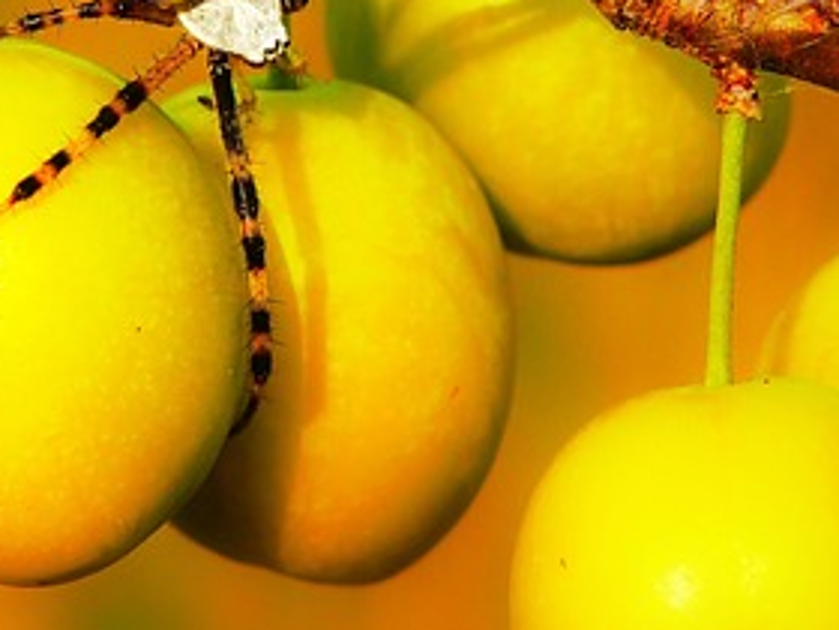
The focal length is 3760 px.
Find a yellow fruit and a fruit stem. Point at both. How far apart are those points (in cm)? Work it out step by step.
Yellow fruit: at (25, 316), depth: about 16.5 cm
Fruit stem: at (726, 250), depth: about 17.4 cm
Offset across the image: about 3.2 cm
Depth offset = 17.4 - 16.5 = 0.9 cm
Distance = sqrt(offset across the image^2 + depth offset^2) = sqrt(3.2^2 + 0.9^2) = 3.3 cm
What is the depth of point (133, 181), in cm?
16.9
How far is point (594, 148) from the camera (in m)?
0.193
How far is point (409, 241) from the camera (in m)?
0.181
